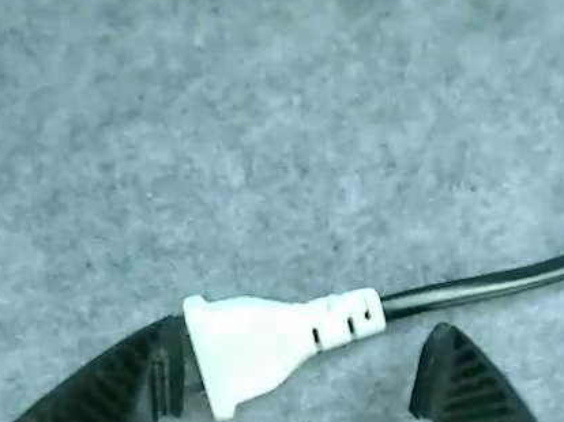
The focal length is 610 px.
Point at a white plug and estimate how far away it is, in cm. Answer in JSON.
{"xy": [252, 341], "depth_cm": 12.7}
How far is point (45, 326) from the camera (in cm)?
13.1
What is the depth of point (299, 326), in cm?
12.7
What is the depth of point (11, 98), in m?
0.122
